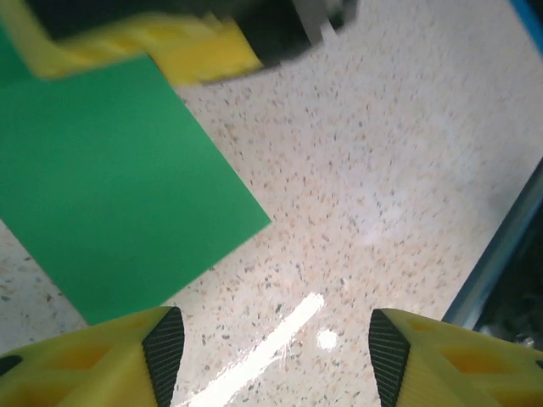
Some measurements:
The in-plane displacement between the gripper axis and the sheet at (110,195) amounts to eight centimetres to the left and zero centimetres up.
Looking down the gripper's axis, the fingertips are behind the sheet at (110,195) by eight centimetres.
